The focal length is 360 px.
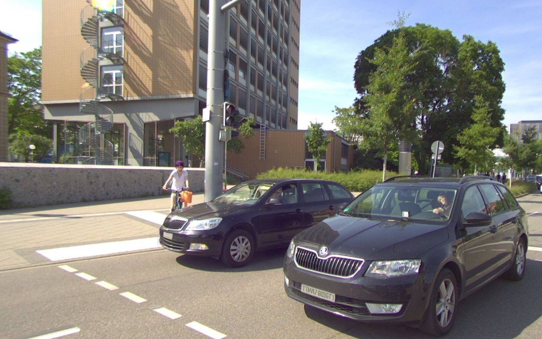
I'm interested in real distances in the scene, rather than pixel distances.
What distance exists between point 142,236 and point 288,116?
192 ft

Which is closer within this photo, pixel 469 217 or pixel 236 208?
pixel 469 217

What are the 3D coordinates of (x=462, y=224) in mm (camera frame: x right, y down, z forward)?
(2067, 568, 3921)

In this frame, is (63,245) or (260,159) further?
(260,159)

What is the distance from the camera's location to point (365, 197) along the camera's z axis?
5.10m

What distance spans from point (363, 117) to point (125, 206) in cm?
1024

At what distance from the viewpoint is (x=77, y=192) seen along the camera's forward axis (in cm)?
1350

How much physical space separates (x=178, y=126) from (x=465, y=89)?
99.1ft

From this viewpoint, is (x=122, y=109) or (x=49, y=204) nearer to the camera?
(x=49, y=204)

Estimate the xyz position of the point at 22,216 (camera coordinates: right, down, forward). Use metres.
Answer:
(-7.00, 1.27, 10.01)

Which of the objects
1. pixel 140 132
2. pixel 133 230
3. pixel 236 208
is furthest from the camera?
pixel 140 132

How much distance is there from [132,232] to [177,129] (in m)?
21.8

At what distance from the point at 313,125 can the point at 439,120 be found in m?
21.6

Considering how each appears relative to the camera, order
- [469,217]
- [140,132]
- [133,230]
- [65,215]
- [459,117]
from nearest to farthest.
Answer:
[469,217]
[133,230]
[65,215]
[140,132]
[459,117]

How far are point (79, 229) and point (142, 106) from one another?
2766 cm

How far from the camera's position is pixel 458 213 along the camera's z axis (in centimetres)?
399

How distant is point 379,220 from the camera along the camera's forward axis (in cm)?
406

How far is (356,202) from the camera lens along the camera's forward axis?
501 cm

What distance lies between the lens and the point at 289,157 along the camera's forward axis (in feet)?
114

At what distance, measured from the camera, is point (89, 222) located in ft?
31.2

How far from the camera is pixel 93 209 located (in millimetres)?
11800

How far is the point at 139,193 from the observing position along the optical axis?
16.3 m

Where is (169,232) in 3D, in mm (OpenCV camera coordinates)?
(-1750, 1048, 6169)
